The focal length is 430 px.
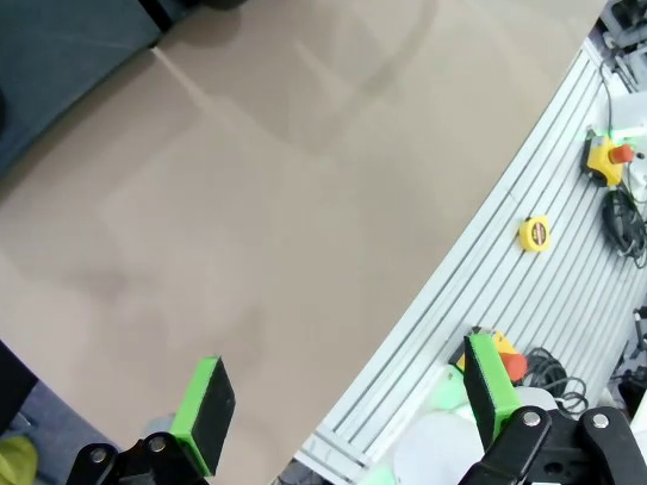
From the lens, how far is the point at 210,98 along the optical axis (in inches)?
14.77

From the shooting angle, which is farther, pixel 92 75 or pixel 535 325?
pixel 535 325

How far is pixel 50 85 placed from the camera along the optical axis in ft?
0.848

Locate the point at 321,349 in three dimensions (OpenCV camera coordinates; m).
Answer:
(-0.003, 0.102, 0.402)

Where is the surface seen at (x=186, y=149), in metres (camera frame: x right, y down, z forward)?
(-0.123, -0.082, 0.366)

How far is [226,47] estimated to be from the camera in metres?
0.382

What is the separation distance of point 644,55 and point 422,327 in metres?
2.696

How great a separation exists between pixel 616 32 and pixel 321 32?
2567 millimetres

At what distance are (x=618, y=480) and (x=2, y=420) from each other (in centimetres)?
103.1

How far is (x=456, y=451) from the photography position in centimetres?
49.7

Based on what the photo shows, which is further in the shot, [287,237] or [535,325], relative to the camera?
[535,325]

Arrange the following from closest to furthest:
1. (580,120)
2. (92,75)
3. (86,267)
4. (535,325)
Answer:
(92,75) < (86,267) < (535,325) < (580,120)

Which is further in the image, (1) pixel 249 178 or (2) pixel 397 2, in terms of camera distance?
(2) pixel 397 2

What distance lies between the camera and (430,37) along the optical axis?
470 millimetres

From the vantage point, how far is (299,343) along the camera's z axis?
15.54 inches

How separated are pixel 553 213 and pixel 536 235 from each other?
9.0cm

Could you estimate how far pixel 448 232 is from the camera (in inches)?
18.19

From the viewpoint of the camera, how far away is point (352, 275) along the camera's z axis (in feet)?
1.370

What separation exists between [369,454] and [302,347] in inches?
10.98

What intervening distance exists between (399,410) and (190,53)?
0.529m

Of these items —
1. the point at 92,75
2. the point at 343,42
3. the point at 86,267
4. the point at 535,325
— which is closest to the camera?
the point at 92,75

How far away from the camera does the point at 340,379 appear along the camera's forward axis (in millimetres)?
407

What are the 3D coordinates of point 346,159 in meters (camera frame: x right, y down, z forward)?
(0.022, -0.083, 0.422)
